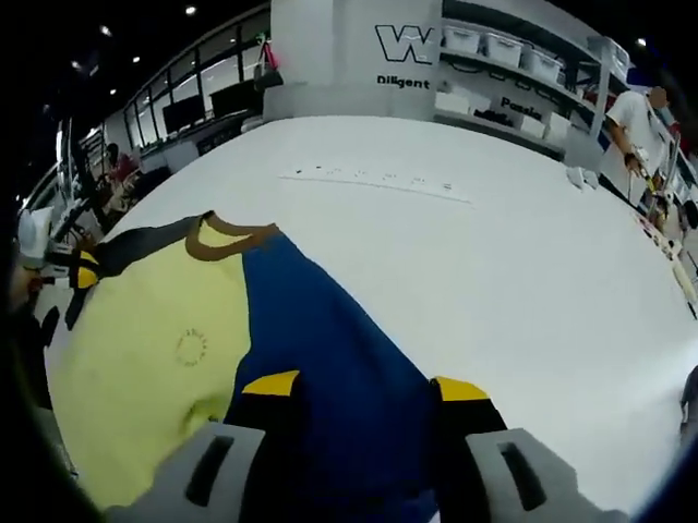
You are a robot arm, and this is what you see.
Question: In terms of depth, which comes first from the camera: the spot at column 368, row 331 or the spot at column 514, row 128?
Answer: The spot at column 368, row 331

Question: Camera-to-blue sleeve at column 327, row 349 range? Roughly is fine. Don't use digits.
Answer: Fourteen centimetres

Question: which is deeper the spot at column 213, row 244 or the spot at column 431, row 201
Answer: The spot at column 431, row 201

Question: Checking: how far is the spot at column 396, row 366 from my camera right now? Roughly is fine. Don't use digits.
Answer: Twelve centimetres

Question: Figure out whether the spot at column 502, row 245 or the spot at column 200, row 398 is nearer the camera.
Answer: The spot at column 200, row 398

